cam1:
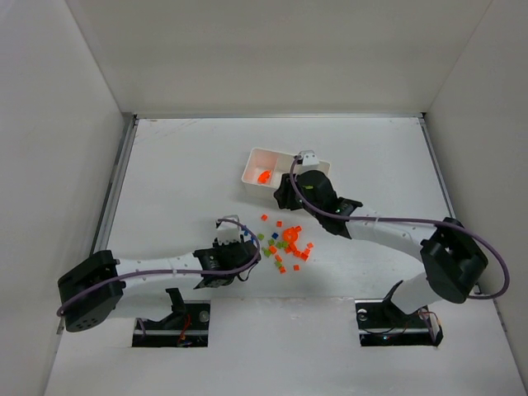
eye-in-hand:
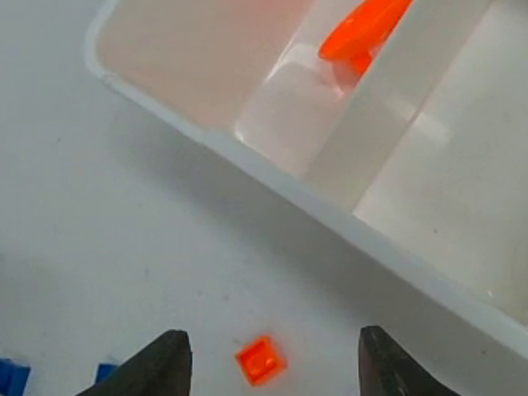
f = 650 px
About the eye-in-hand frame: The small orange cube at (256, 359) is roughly 0.8 inches across.
